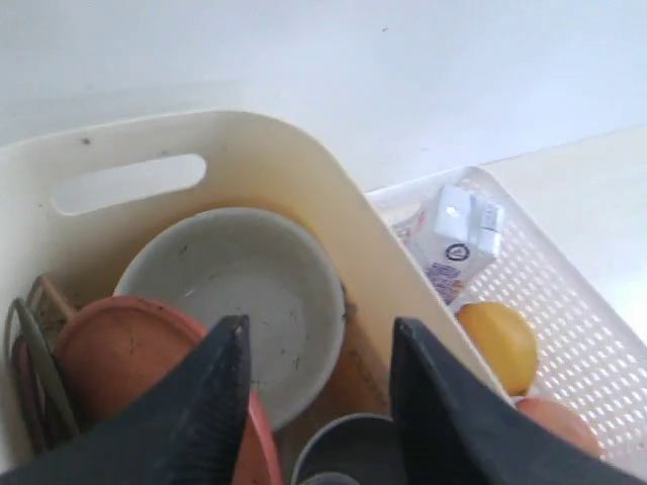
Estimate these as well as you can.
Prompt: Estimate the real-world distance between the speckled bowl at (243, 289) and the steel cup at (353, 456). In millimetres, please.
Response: ~111 mm.

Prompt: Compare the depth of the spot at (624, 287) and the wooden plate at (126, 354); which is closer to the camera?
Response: The wooden plate at (126, 354).

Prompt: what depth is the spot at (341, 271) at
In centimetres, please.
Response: ~26.8 cm.

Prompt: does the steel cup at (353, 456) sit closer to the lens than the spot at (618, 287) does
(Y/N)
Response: Y.

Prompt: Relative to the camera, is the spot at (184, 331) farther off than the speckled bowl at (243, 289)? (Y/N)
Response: N.

